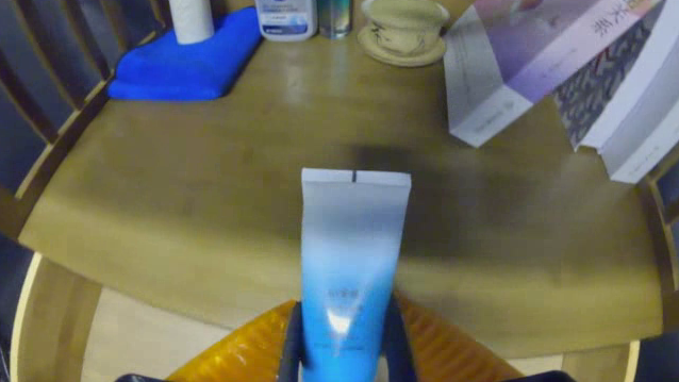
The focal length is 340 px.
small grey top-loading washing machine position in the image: small grey top-loading washing machine not found
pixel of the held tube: (345, 291)
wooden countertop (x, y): (191, 205)
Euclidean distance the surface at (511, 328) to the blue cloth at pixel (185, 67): 34.8 cm
